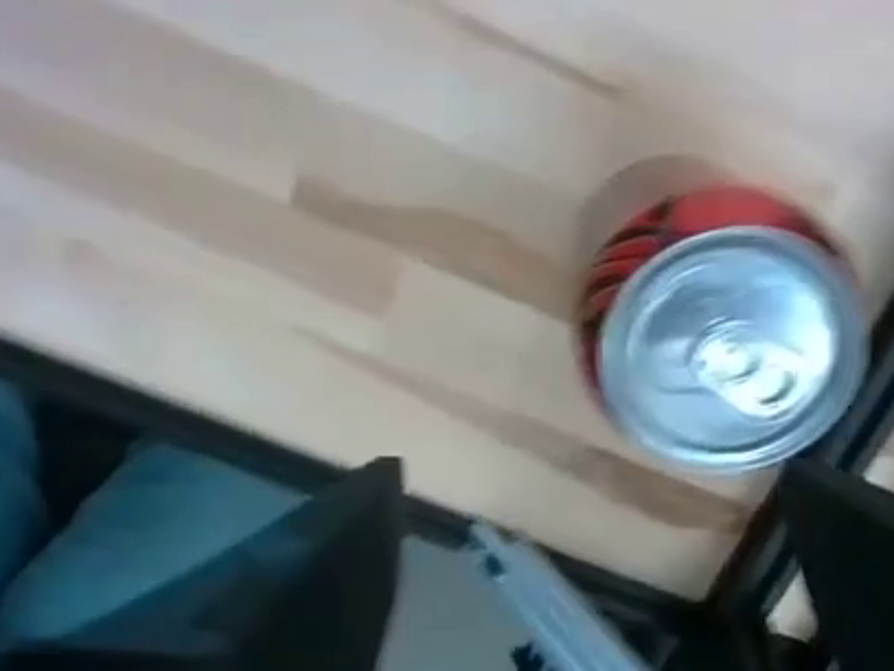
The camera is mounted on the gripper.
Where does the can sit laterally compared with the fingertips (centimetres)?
Right: 3cm
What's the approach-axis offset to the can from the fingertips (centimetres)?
5cm
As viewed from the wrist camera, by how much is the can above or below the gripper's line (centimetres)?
Up: 1cm
